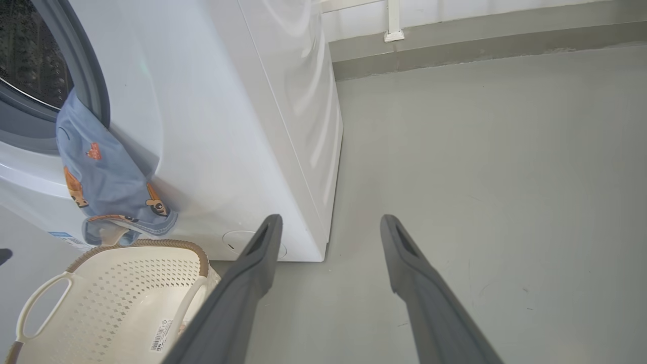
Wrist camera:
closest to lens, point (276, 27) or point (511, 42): point (276, 27)
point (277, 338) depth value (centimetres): 37.5
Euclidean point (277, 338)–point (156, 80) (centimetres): 37.3
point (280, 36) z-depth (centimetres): 27.5
